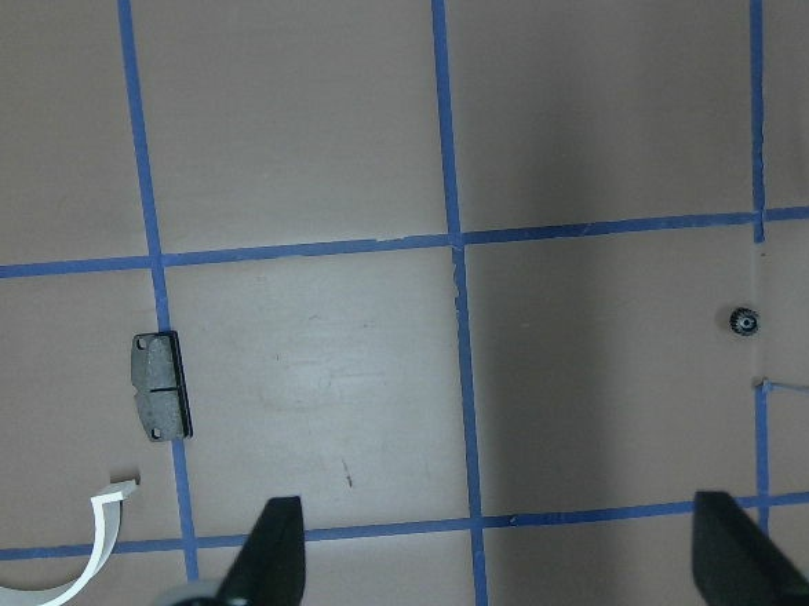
the small black bearing gear side relative to gripper (left/right)	right
